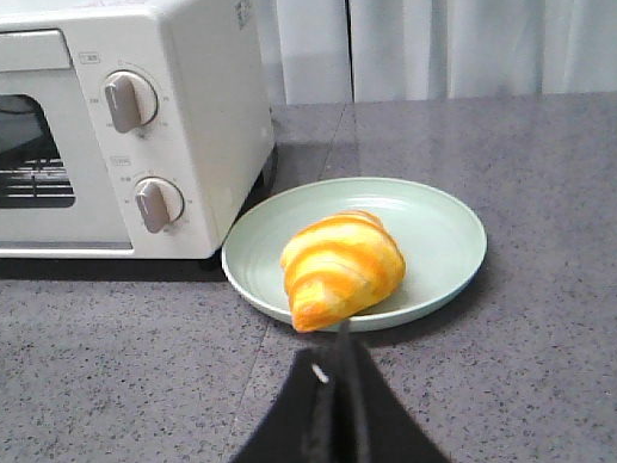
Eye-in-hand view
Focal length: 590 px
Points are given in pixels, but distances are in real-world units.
Prompt: need distance the spot at pixel x=482, y=378 to the spot at pixel x=448, y=368
Response: 2.1 centimetres

Prompt: need distance the spot at pixel x=359, y=346 to the spot at pixel x=414, y=198
[A] 76.1 centimetres [B] 146.2 centimetres [C] 39.6 centimetres [D] 281.0 centimetres
Response: [C] 39.6 centimetres

Prompt: need distance the spot at pixel x=433, y=150 to the spot at pixel x=72, y=402
[A] 42.1 centimetres [B] 83.2 centimetres [C] 164.5 centimetres [D] 325.0 centimetres
Response: [A] 42.1 centimetres

Prompt: The spot at pixel x=359, y=346 or the spot at pixel x=72, y=402: which one is nearer the camera?
[A] the spot at pixel x=359, y=346 [B] the spot at pixel x=72, y=402
Response: [A] the spot at pixel x=359, y=346

Prompt: Camera distance of the spot at pixel x=414, y=198?
[A] 49.6 centimetres [B] 74.6 centimetres
Response: [A] 49.6 centimetres

Prompt: Is the spot at pixel x=448, y=368 less than 30 centimetres from the camera?
[A] Yes [B] No
Response: [B] No

Prompt: How far does the camera sit from the spot at pixel x=580, y=209?
[A] 33.6 centimetres [B] 49.0 centimetres
Response: [B] 49.0 centimetres

